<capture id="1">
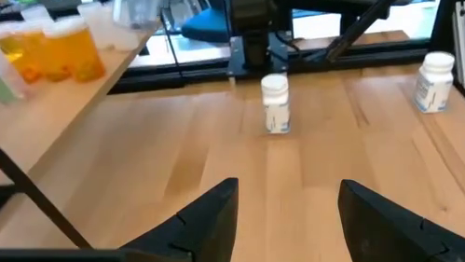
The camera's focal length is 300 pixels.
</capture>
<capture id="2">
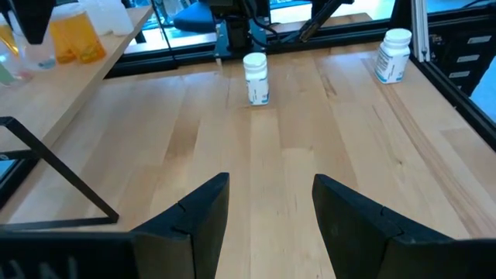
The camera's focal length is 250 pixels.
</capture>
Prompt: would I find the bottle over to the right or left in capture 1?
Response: Right.

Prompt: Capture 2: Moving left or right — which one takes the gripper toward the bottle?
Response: Right.

